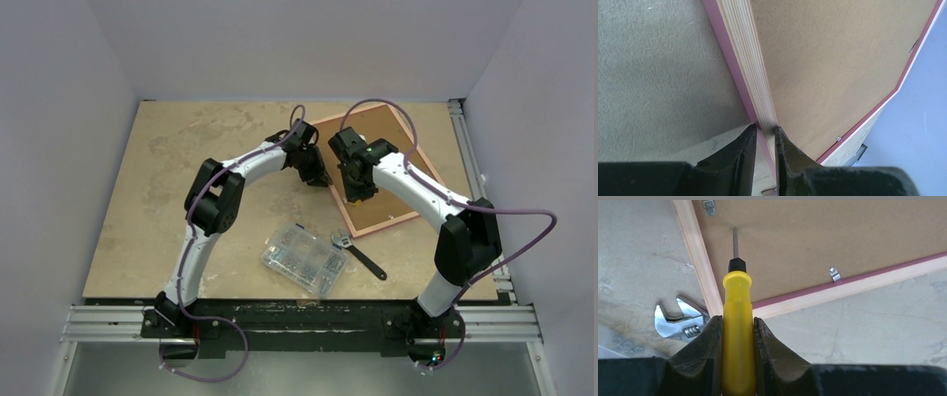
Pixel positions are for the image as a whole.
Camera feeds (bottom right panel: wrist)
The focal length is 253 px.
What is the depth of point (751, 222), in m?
0.221
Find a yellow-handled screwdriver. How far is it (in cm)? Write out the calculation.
Location: (738, 305)
Endpoints: (723, 317), (752, 317)
Span in the image = 752 − 723 = 29 px
True span ≈ 1.6 cm
Depth = focal length × true span / span in the image = 253 × 1.6 / 29 = 14.0 cm
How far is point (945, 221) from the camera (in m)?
0.246
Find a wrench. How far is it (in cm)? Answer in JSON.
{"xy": [680, 323], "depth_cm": 25.6}
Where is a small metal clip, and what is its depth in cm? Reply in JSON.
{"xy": [708, 200], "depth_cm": 20.8}
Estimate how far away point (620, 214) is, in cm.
21.1
